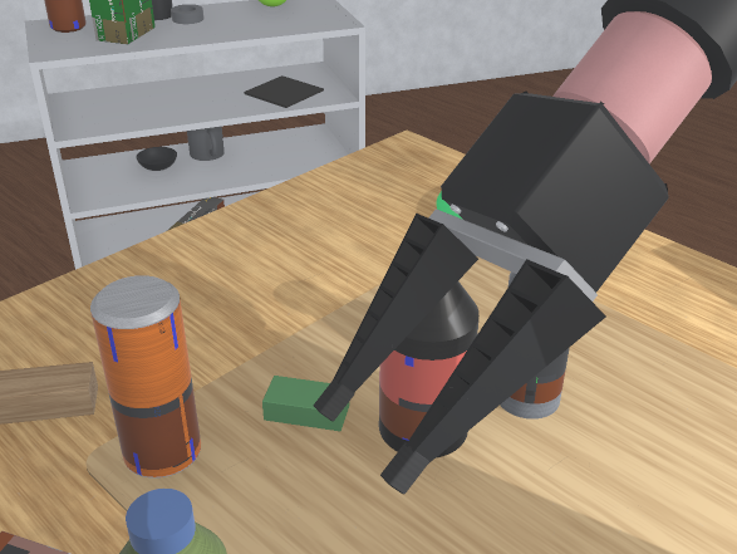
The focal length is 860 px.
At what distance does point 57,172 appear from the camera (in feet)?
5.02

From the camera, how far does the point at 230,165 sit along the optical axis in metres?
1.75

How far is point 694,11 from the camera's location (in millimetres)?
329

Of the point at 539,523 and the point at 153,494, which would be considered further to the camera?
the point at 539,523

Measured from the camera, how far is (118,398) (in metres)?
0.54

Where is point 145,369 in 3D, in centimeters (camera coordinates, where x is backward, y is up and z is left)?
(-52.6, -5.6, 13.6)

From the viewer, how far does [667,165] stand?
8.956 feet

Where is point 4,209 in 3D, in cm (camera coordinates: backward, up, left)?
(-247.4, 19.3, 103.6)

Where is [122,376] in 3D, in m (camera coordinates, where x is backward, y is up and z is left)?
(-0.529, -0.061, 0.150)

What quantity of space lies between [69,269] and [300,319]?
1644 millimetres

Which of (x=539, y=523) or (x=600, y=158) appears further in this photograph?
(x=539, y=523)

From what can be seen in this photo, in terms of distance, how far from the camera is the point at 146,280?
0.54 m

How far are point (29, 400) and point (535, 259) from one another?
1.442 ft

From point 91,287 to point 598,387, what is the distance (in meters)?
0.45

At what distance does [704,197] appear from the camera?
2.55 metres

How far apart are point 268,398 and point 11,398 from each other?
18.2 cm

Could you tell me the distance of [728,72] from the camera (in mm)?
342

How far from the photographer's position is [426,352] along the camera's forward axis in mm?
545

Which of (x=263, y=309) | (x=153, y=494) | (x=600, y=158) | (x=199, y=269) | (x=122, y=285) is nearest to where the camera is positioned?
(x=600, y=158)

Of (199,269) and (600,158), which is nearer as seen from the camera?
(600,158)

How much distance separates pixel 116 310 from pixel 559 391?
0.32 meters

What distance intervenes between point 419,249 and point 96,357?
402 millimetres

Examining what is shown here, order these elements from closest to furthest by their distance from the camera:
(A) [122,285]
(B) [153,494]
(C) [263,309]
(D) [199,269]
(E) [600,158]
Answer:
(E) [600,158], (B) [153,494], (A) [122,285], (C) [263,309], (D) [199,269]
